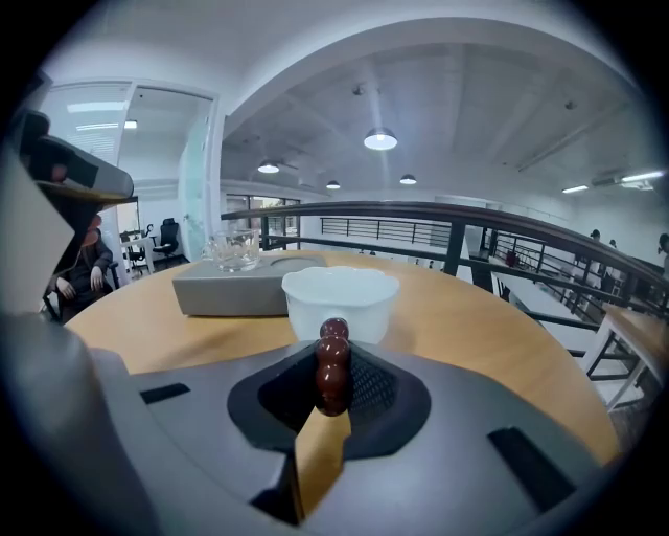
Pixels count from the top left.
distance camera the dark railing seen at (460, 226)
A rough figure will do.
2 feet.
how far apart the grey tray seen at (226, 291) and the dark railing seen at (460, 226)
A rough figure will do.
3 feet.
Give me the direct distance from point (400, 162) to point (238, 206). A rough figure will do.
19 feet.
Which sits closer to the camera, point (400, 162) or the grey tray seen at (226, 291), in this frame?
The grey tray seen at (226, 291).
